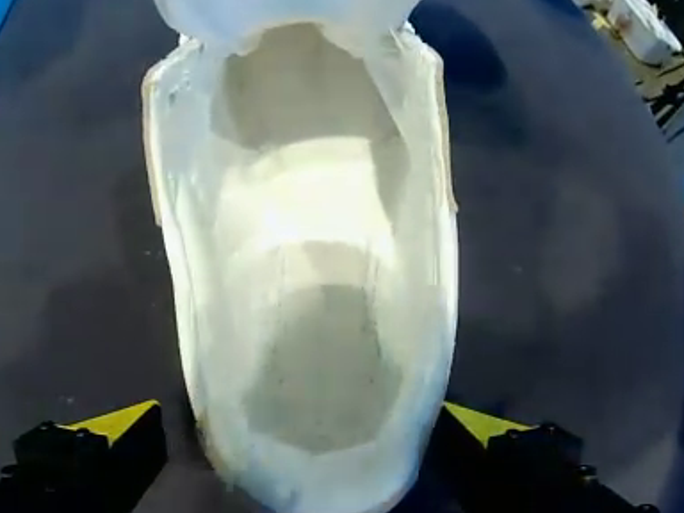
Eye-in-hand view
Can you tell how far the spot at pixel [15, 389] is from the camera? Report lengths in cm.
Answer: 16.0 cm.
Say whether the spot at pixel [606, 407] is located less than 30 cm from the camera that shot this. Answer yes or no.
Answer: Yes.
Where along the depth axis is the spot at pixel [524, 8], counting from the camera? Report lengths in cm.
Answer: 26.6 cm.
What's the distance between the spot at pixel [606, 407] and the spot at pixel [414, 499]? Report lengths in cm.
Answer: 13.5 cm.
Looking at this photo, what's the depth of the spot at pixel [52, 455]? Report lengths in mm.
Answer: 53 mm.
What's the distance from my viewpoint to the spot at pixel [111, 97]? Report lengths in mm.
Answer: 215 mm.
